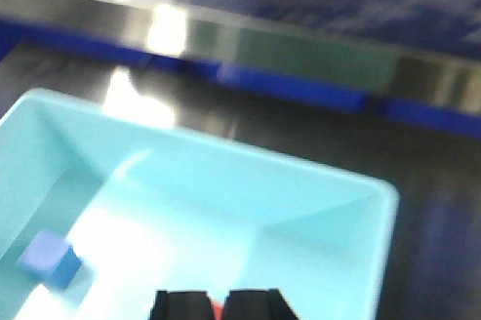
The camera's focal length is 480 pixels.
The camera sees the blue cube at a depth of 0.389m.
The width across the blue cube works out to 0.046m.
